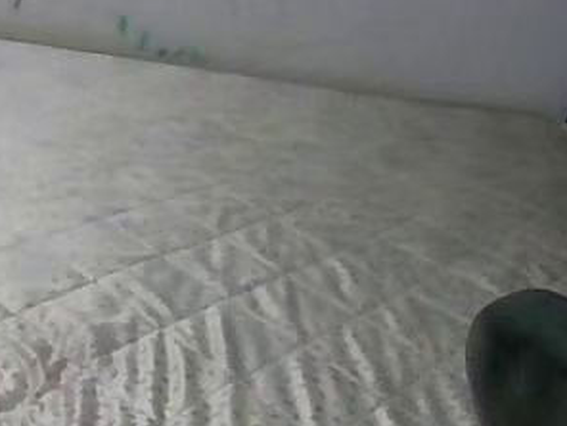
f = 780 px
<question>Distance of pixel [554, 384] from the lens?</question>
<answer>8.3 cm</answer>
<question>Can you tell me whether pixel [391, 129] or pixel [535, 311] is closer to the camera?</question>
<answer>pixel [535, 311]</answer>
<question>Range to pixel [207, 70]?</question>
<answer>140.2 cm</answer>
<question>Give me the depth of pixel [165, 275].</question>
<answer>79.3 cm</answer>
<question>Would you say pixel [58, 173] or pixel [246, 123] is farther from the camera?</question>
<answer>pixel [246, 123]</answer>
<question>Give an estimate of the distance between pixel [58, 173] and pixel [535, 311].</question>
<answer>89.5 cm</answer>
